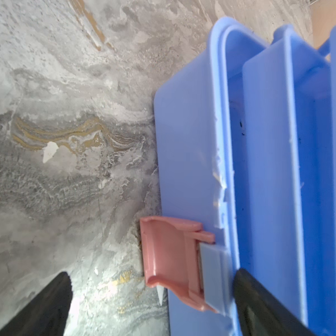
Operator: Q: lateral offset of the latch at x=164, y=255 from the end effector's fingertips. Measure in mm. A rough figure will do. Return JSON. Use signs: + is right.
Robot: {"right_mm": 10}
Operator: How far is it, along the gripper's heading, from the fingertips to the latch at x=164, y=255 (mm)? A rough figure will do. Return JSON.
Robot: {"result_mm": 34}
